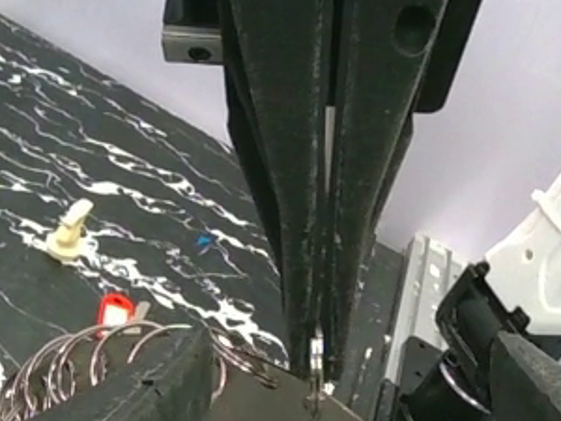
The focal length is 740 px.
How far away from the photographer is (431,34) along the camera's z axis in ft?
0.474

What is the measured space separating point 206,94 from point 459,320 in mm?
402

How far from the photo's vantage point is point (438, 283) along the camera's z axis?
0.746 m

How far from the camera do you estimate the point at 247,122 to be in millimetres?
187

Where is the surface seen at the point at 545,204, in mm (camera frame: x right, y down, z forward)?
(164, -4, 441)

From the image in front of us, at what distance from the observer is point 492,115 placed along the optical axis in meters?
0.728

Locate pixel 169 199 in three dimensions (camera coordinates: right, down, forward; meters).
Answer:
(-0.094, -0.009, 0.645)

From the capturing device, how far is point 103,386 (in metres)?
0.111

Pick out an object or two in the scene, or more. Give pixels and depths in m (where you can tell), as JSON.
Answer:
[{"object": "cream key", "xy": [66, 236], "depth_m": 0.519}, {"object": "red key", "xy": [113, 309]}]

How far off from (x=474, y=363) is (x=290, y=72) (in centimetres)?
37.6

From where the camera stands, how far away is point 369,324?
0.644 meters

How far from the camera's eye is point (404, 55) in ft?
0.476

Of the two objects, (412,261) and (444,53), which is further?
(412,261)

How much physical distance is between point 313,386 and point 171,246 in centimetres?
43.7

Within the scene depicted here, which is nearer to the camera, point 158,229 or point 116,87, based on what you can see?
point 158,229

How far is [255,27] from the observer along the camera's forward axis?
0.475 ft

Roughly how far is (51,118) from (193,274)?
0.201 metres

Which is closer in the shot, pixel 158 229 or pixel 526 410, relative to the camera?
pixel 526 410
